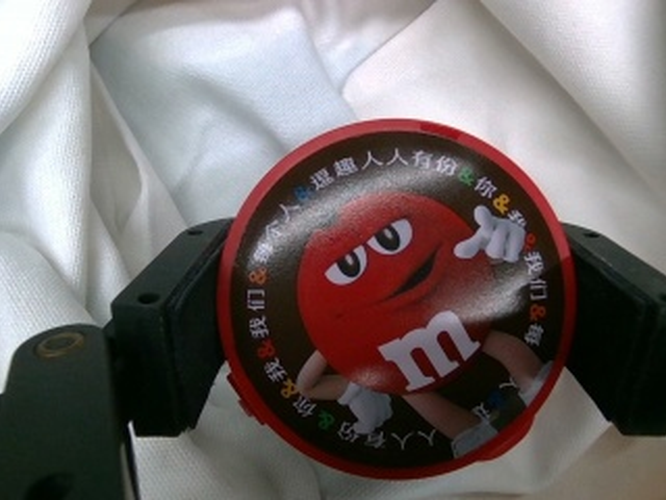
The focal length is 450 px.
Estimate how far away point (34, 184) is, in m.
0.117
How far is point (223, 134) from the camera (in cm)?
16.0
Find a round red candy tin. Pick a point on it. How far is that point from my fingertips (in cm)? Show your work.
Where the fingertips would meet: pixel (398, 258), depth ~ 11.2 cm
Round red candy tin: pixel (396, 290), depth ~ 7.5 cm
Ahead = object depth - fingertip depth = 7.5 - 11.2 = -3.7 cm
Right of the fingertips ~ -0.4 cm
Down from the fingertips ~ 0.5 cm
Distance = sqrt(ahead**2 + right**2 + down**2) = sqrt((-3.7)**2 + (-0.4)**2 + 0.5**2) = 3.8 cm
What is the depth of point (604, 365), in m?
0.079
